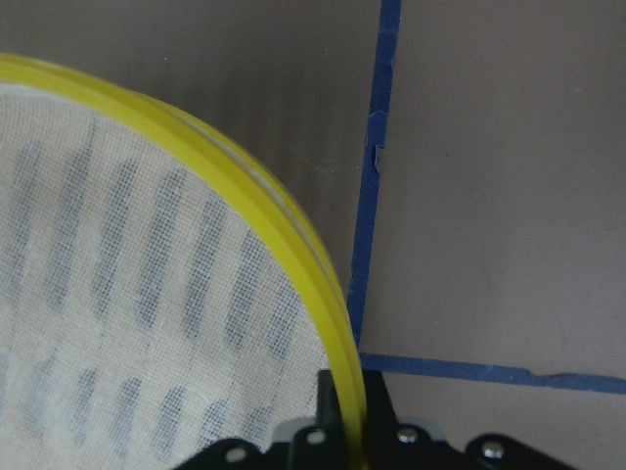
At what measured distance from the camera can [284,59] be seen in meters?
0.229

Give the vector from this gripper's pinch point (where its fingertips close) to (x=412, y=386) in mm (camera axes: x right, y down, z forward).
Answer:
(44, 28, 99)

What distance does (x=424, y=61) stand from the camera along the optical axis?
229 millimetres

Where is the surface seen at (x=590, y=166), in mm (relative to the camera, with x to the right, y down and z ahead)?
(146, -37, 240)

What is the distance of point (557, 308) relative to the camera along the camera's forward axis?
0.253 meters

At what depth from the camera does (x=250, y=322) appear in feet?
0.494

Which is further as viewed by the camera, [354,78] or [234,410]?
[354,78]

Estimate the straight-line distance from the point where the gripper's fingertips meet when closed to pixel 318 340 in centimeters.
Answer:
2.8

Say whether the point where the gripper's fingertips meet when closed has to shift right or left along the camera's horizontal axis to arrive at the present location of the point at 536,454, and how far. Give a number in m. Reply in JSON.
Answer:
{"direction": "right", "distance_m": 0.039}

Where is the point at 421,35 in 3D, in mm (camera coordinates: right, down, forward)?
(53, -101, 227)

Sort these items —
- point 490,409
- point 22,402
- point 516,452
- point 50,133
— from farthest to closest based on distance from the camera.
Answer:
point 490,409
point 22,402
point 50,133
point 516,452

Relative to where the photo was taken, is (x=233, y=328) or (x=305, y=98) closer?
(x=233, y=328)

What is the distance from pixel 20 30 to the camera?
0.226 metres

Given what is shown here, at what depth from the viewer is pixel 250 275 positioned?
0.148 meters

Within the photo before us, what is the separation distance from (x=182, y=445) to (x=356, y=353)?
3.13 inches

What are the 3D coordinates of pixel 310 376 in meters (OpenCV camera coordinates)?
(-0.001, 0.047, 0.152)

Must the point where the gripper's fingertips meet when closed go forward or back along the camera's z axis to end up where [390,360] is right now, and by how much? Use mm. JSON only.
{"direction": "forward", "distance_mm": 97}

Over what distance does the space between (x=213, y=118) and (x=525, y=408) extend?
0.784 ft

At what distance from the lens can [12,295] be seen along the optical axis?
0.153 metres

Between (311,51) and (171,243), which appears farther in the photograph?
(311,51)

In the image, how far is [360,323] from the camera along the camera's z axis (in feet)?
0.831

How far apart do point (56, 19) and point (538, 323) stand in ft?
0.987

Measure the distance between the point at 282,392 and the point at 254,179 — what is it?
0.253ft

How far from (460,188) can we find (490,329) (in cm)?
8.2

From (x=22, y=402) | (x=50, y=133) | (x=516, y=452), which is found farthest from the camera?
(x=22, y=402)

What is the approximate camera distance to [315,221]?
24.3 cm

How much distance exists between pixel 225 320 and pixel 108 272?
42 millimetres
